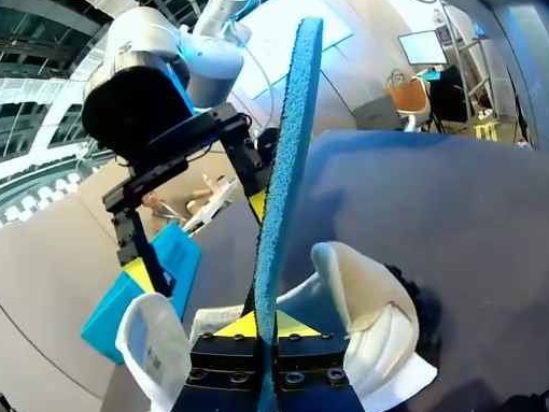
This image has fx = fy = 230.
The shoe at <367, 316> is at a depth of 0.09 metres.
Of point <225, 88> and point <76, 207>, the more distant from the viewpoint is point <76, 207>.
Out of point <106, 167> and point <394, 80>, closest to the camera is point <394, 80>.
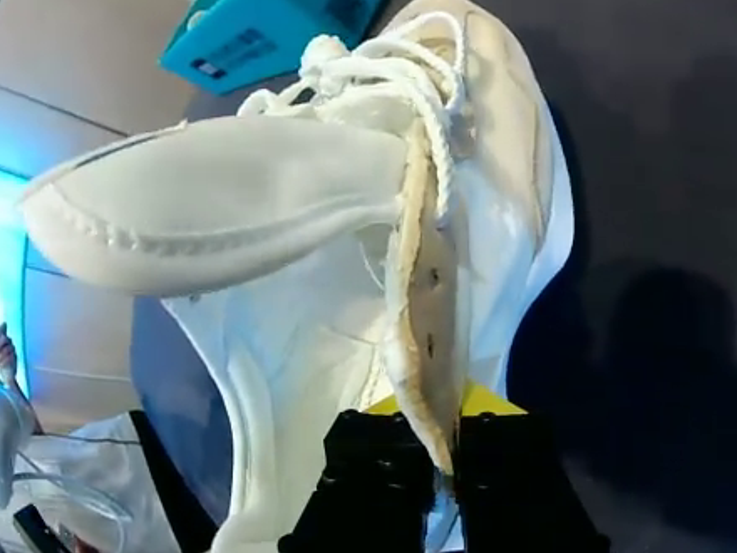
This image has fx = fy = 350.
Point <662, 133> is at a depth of 0.14 metres.
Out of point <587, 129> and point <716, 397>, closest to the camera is point <716, 397>.
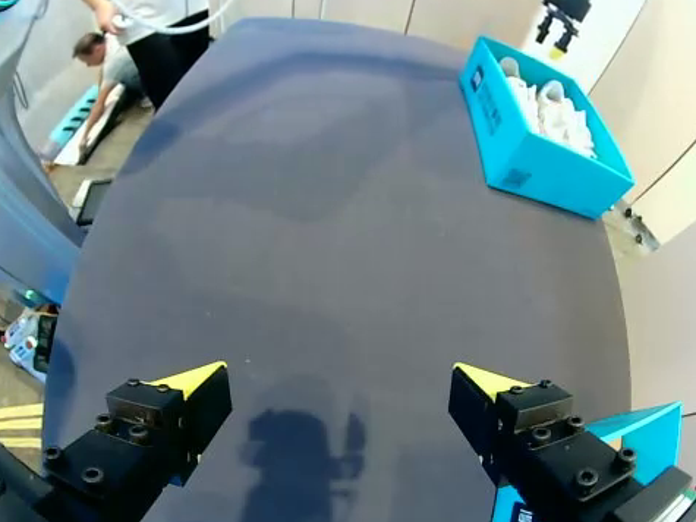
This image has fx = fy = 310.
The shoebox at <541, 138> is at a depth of 0.37 metres.
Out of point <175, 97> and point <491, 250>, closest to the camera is point <491, 250>.
